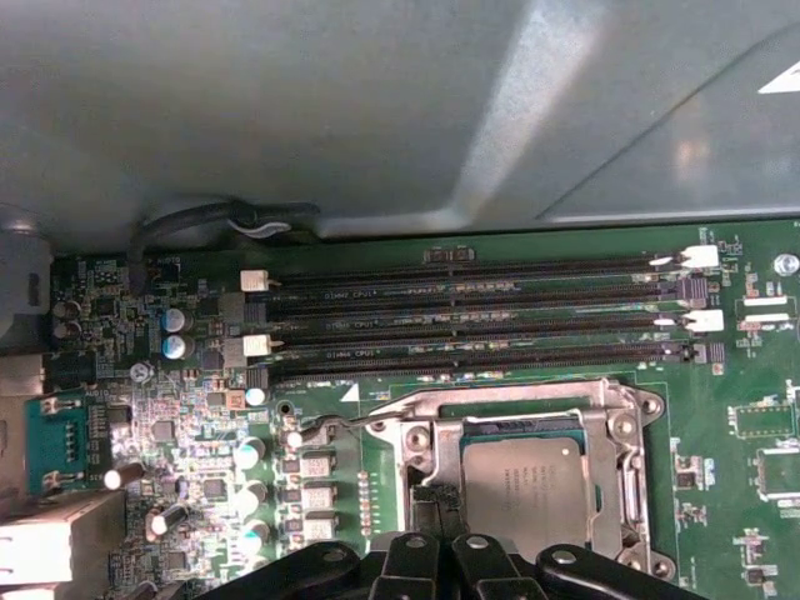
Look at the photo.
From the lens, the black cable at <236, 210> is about 137 millimetres away.
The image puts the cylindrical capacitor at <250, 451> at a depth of 163 millimetres.
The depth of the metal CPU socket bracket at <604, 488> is 163 millimetres.
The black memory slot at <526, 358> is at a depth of 170 millimetres.
